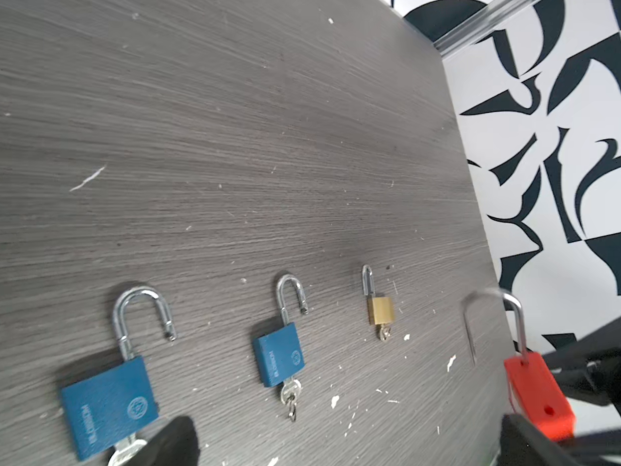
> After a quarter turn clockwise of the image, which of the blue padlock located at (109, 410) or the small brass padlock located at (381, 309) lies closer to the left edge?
the blue padlock
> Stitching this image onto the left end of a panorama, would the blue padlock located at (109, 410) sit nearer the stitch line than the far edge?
no
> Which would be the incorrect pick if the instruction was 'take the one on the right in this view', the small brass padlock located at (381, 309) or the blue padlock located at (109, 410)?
the blue padlock
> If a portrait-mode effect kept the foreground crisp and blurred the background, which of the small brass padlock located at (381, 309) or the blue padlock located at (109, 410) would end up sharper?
the blue padlock
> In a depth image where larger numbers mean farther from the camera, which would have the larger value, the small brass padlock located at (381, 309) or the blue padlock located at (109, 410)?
the small brass padlock
